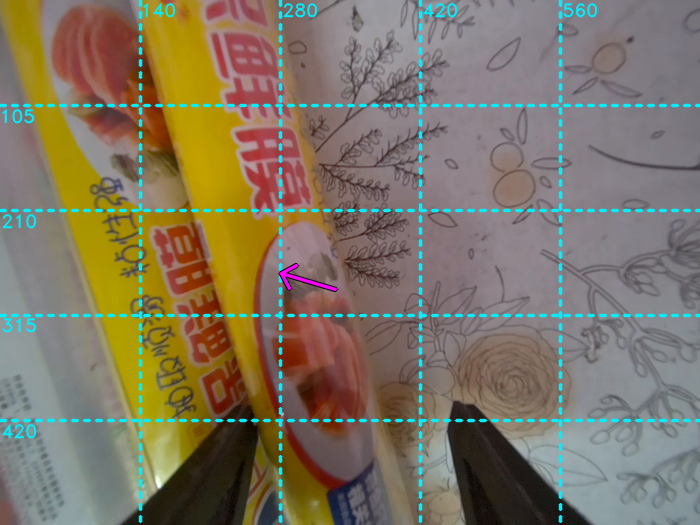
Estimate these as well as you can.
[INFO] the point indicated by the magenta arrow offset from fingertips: 19 millimeters left, 49 millimeters up, 6 millimeters forward
